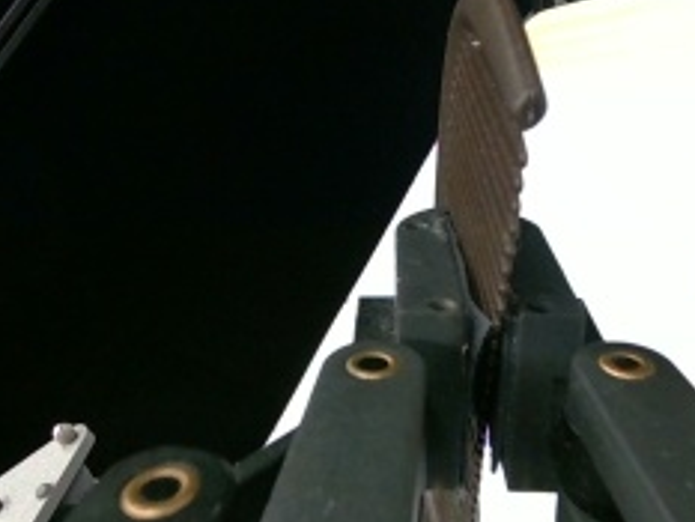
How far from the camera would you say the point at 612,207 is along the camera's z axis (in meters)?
0.385

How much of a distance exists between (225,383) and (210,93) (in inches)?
21.62

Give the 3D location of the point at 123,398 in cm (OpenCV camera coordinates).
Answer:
(-39.2, 24.1, 120.6)

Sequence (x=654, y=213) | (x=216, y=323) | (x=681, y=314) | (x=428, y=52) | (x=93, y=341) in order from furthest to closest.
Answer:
(x=428, y=52) > (x=216, y=323) > (x=93, y=341) > (x=654, y=213) > (x=681, y=314)

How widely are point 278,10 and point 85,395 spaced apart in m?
0.785

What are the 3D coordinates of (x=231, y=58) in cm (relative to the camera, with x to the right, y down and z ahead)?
(-21.3, -37.8, 120.8)

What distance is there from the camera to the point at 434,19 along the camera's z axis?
144.2cm

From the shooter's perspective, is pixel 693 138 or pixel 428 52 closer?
pixel 693 138

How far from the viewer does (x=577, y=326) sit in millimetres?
76

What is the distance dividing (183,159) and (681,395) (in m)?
1.190

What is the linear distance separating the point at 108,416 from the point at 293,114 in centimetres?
64.9

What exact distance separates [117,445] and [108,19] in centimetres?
74.0

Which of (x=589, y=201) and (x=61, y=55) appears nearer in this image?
(x=589, y=201)

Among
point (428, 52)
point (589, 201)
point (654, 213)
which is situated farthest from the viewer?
point (428, 52)

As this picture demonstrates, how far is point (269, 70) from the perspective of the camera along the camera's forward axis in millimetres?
1251

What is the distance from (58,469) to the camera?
0.194 meters

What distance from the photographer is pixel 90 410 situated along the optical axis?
46.55 inches

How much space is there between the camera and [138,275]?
1.184 metres

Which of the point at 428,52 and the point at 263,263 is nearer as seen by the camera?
the point at 263,263

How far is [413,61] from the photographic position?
1.425 m

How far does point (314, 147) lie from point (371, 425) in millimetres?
1286

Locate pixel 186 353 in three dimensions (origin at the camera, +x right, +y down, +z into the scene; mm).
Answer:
(-294, 169, 1247)

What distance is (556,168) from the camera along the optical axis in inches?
17.57
